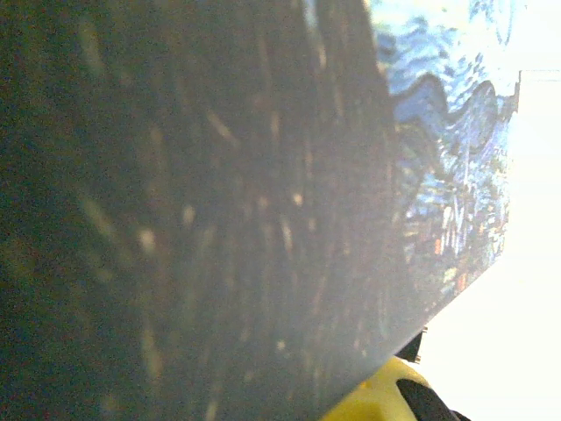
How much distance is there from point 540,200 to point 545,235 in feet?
0.218

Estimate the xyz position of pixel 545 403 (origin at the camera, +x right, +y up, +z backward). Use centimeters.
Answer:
(46.7, -33.2, -59.5)

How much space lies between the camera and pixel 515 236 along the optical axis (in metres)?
0.643

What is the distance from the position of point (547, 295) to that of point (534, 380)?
15.1cm

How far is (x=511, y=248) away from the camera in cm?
64.1

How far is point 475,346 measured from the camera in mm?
625

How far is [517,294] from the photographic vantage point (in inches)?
24.70

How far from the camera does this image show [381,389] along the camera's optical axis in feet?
0.193

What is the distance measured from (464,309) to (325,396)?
0.689m

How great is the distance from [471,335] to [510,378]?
0.093 meters

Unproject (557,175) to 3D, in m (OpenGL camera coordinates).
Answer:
(0.535, 0.067, -0.648)

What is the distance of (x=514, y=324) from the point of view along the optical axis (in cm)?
62.0

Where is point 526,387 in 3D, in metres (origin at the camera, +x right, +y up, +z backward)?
(0.441, -0.310, -0.603)

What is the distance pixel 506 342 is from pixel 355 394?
0.720 meters

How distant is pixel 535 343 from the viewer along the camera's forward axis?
611 mm

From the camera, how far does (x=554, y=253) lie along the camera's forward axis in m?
0.629

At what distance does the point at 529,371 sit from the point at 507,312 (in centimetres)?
10.3

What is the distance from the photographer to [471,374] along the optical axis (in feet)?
2.031
